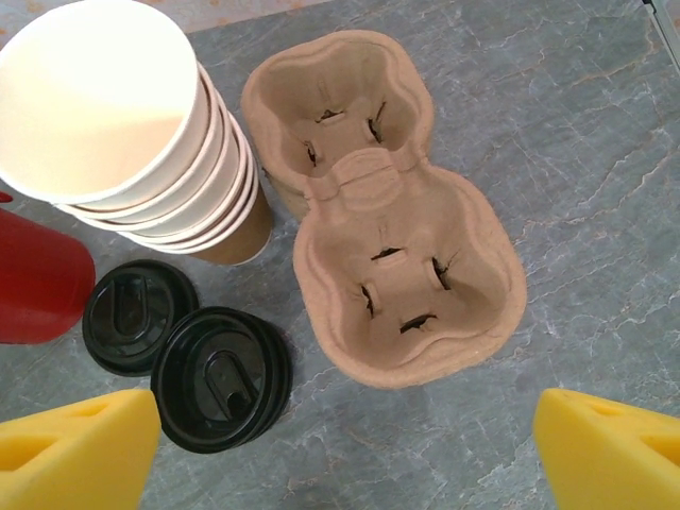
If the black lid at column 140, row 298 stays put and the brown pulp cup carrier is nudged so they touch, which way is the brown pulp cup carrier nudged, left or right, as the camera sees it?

left

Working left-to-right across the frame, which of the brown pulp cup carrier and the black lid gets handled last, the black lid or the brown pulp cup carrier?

the brown pulp cup carrier

